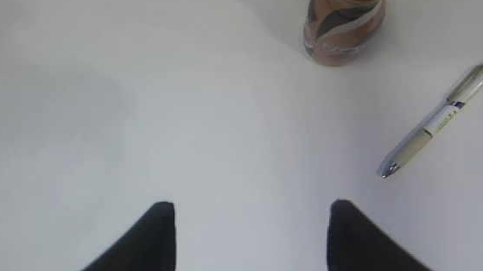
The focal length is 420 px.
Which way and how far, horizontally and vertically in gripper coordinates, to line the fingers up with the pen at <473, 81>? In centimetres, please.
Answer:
19.7 right, then 3.0 down
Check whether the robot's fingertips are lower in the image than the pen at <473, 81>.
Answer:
yes
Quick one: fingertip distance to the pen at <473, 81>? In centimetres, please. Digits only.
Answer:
32.9
